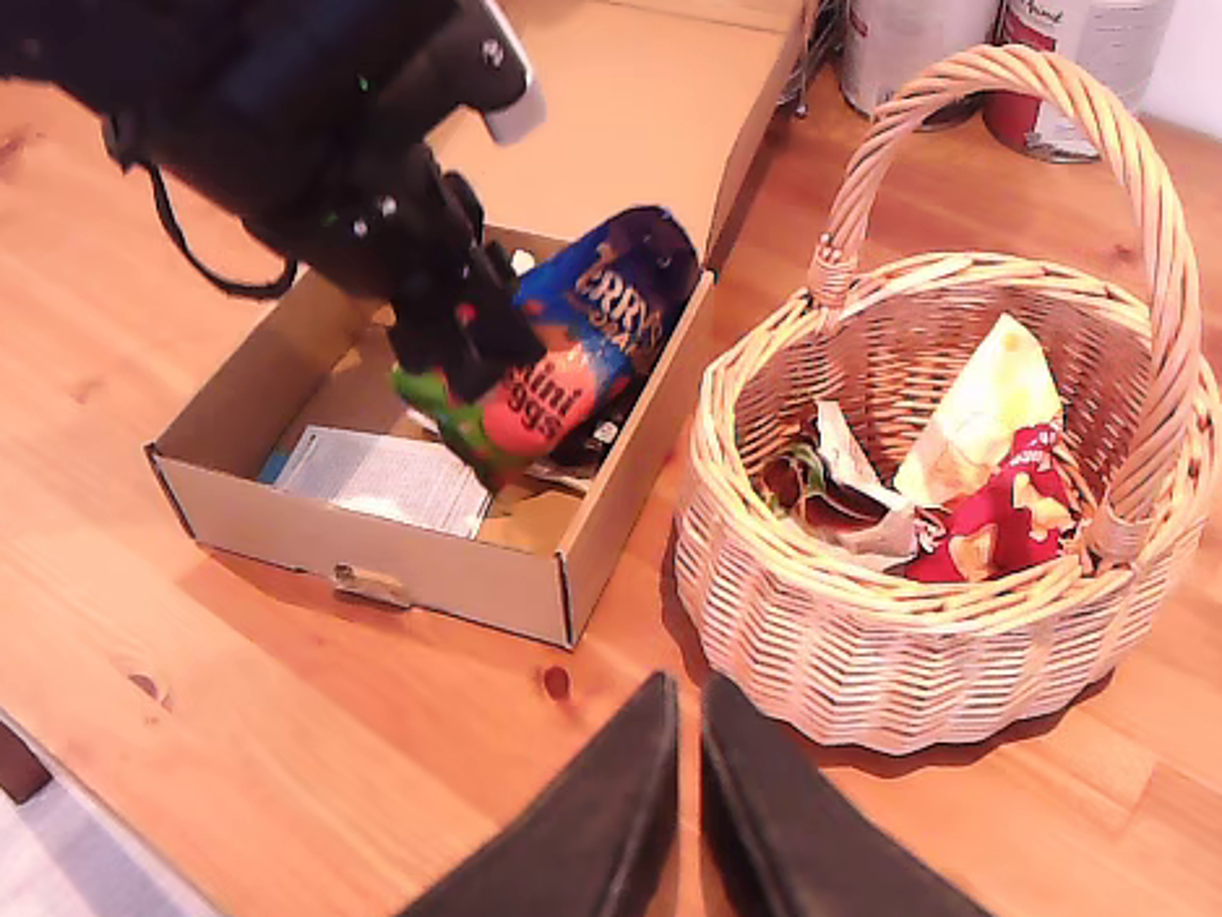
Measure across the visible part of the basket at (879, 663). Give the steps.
Physical span: about 18.3 cm
Edge pixels: (789, 302), (1183, 561)
Span in pixels = sqrt((1183 - 789)^2 + (561 - 302)^2) = 472 px
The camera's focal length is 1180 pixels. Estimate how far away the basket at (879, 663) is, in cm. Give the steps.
Depth = focal length * physical span / span in pixels = 1180 * 18.3 / 472 = 45.8 cm
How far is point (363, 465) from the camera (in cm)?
59.4
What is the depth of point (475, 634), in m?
0.53
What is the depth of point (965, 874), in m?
0.46
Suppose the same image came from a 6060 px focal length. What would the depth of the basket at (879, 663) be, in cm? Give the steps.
Depth = focal length * physical span / span in pixels = 6060 * 18.3 / 472 = 235.0 cm
